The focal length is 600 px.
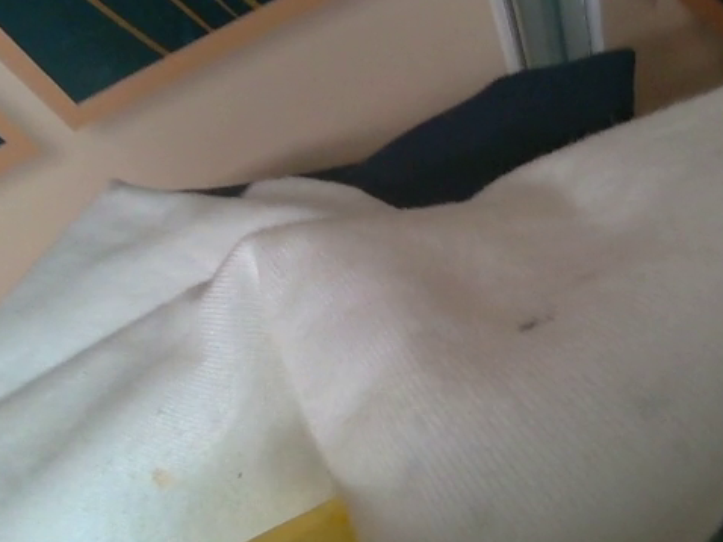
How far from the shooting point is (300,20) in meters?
0.29

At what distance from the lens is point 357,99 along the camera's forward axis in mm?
327

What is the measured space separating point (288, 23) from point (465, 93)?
0.338ft

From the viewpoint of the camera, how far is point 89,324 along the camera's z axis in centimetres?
16.7

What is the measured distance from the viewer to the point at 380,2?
0.29 meters

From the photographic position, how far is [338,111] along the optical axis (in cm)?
33.0

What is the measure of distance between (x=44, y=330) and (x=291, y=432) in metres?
0.09

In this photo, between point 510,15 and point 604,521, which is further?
point 510,15

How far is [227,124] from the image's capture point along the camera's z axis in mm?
324

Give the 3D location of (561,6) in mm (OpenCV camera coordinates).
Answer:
(91, -120, 270)

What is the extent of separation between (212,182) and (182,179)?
1.6cm

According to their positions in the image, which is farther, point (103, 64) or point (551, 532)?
point (103, 64)

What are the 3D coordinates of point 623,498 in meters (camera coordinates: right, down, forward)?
(0.028, 0.024, 0.061)

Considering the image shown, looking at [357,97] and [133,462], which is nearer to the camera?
[133,462]

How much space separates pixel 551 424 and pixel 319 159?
30.0cm

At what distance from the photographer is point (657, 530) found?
0.201 feet

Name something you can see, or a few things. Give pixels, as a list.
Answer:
- cream t-shirt [528, 370]
- navy t-shirt [505, 127]

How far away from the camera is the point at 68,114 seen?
0.31 meters
